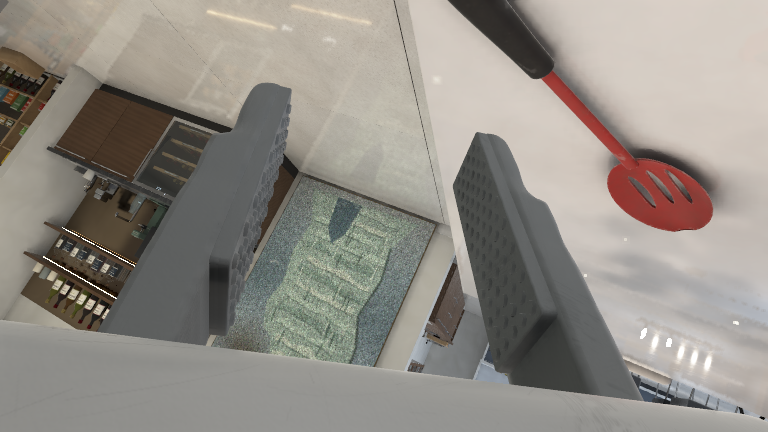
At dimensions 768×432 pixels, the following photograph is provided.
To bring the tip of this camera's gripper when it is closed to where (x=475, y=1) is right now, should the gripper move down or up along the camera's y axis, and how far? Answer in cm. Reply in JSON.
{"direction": "up", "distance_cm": 9.3}

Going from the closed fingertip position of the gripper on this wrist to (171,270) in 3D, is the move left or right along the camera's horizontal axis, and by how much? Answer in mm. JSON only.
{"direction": "left", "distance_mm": 31}

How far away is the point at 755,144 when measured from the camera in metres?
0.275

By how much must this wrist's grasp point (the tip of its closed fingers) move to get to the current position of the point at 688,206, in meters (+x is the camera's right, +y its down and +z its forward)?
(0.251, 0.021, 0.212)

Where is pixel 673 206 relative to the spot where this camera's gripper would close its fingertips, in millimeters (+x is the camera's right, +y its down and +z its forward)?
(246, 21, 222)

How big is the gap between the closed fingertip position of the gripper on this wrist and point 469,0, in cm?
14.9

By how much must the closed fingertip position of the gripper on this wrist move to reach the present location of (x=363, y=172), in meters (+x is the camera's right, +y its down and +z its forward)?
(-0.172, -0.339, 3.527)

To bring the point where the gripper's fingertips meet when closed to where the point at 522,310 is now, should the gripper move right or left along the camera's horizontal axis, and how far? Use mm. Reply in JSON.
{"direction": "right", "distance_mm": 30}

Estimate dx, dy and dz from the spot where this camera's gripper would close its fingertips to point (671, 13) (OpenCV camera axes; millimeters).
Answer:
(147, -73, 76)

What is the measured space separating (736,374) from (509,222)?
0.981 meters

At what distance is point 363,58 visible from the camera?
2.083m

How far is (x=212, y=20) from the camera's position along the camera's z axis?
2.388 meters

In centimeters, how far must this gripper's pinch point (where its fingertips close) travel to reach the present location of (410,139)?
258.0

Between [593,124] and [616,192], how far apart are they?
0.301 ft

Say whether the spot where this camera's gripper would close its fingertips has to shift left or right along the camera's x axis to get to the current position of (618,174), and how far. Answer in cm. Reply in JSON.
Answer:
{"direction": "right", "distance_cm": 19.2}

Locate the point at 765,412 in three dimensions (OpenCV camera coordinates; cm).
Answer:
(87.6, 45.1, 99.6)

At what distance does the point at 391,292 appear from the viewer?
3.881 meters

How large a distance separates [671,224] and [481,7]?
26.4 cm

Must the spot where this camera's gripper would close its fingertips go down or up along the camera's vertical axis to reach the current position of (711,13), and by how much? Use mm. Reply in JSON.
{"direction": "up", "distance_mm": 69}

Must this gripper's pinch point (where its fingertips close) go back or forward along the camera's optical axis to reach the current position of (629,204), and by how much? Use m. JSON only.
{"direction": "forward", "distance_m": 0.233}
